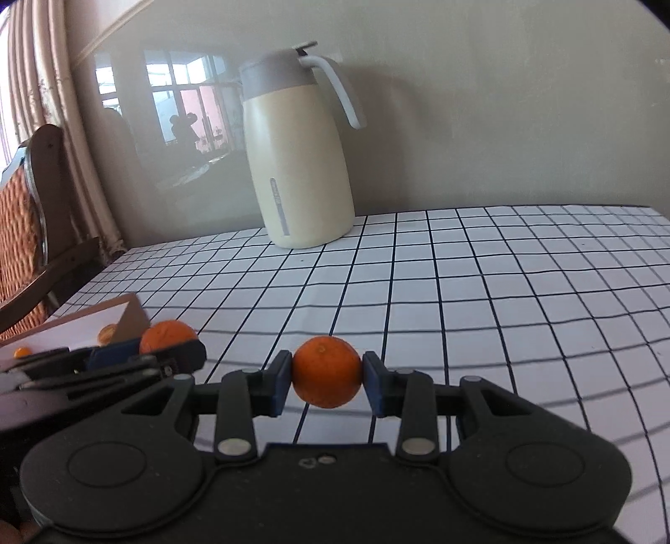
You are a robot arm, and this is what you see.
Q: How much distance separates the camera from the point at [571, 159] (cm)? No need to be exact.
A: 37 cm
Q: How much distance separates the camera from the point at [162, 337] (cm)? No need to be exact.
A: 17 cm
Q: How much distance separates the camera from the point at [295, 323] (cm)? No need to be exact.
A: 29 cm
